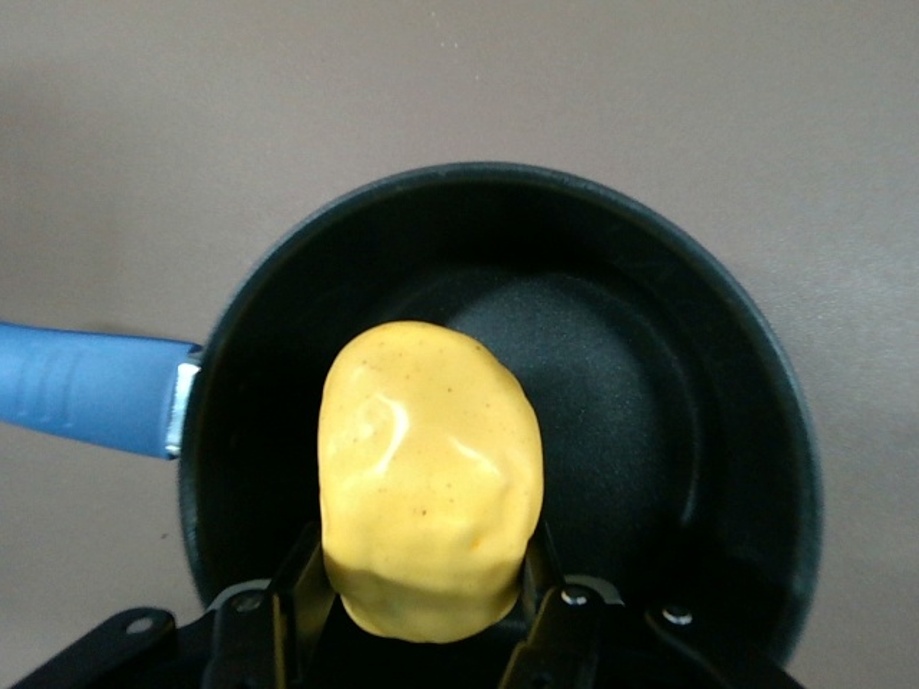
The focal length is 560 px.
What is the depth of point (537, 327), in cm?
22.4
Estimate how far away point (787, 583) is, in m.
0.14
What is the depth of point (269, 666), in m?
0.09
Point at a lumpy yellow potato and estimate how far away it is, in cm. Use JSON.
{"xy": [432, 445], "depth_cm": 13.5}
